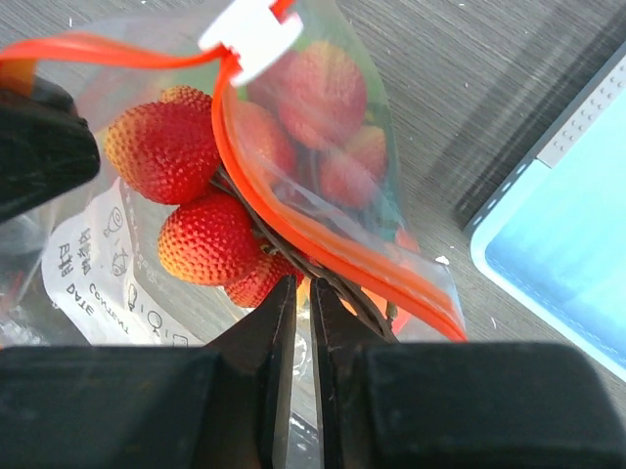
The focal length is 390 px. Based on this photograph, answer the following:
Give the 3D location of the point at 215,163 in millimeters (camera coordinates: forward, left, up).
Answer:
(136, 33, 27)

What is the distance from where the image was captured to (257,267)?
15.7 cm

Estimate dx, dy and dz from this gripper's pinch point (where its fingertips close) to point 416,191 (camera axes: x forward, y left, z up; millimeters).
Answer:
(146, -86, 55)

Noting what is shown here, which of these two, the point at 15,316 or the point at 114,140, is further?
the point at 15,316

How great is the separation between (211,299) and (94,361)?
1.051 ft

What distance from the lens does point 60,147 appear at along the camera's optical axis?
76 millimetres

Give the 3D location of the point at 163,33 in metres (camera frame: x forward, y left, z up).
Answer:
(0.307, 0.116, 0.166)

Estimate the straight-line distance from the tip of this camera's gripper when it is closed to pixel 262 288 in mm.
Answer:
21

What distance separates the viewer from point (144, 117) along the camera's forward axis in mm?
127

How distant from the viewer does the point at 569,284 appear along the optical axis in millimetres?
286

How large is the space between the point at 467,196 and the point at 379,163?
2.84 inches

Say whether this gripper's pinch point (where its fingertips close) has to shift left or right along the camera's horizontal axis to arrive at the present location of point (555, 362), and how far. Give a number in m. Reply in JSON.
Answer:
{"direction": "right", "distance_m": 0.024}

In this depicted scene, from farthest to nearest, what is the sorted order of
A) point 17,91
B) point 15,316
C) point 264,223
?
point 15,316 → point 264,223 → point 17,91

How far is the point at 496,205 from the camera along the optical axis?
8.24 inches

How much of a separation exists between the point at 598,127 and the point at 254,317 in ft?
0.944

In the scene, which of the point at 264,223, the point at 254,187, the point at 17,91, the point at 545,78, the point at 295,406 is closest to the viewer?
the point at 17,91

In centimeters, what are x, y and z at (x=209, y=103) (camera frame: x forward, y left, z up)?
(14.4, 3.7, 5.1)

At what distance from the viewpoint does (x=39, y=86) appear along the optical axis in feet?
0.249

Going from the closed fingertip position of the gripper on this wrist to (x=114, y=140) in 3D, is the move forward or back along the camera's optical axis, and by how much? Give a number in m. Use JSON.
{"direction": "back", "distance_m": 0.024}

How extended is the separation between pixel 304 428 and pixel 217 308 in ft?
0.448

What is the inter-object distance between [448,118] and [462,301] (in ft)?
0.464

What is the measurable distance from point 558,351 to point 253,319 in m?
0.075

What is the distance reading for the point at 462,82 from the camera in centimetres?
27.6

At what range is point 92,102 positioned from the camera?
12.98 inches

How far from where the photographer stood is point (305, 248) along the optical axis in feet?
0.409

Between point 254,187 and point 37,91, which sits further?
point 254,187

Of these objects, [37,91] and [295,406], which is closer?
[37,91]
